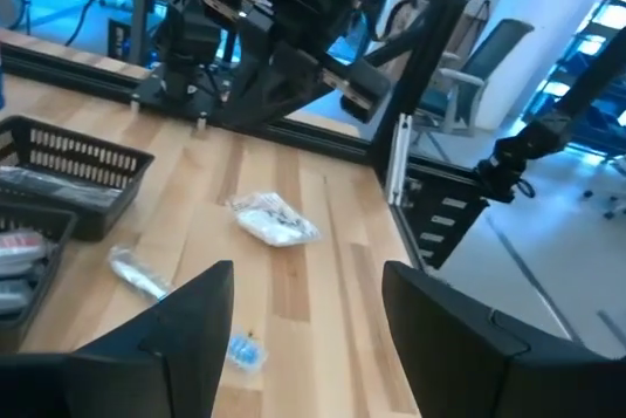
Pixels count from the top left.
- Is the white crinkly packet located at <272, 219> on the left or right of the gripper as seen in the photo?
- Left.
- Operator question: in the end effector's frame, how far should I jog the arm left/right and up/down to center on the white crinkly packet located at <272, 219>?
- Left: 2 centimeters, then down: 11 centimeters.
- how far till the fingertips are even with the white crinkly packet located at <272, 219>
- 32 centimeters.
